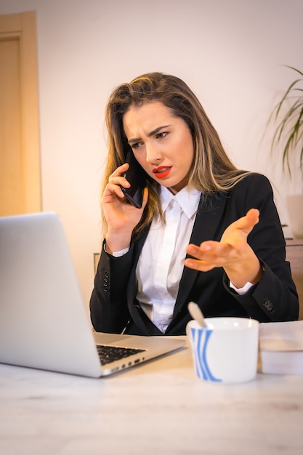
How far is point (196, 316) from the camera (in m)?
0.757
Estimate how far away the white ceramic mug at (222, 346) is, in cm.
74.4
